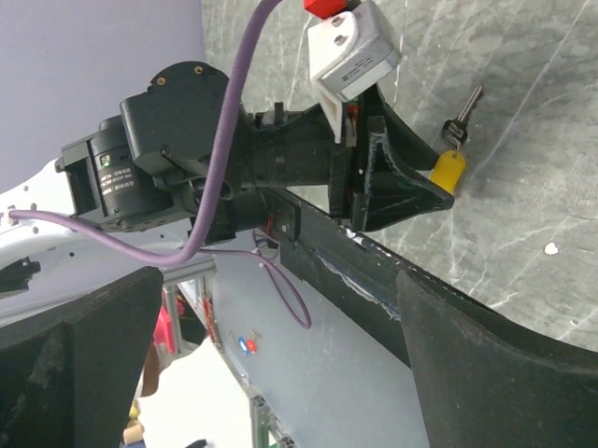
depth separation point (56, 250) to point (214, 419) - 91.3 in
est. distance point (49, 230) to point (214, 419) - 110.0 in
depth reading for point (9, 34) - 25.0 in
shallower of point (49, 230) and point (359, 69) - point (359, 69)
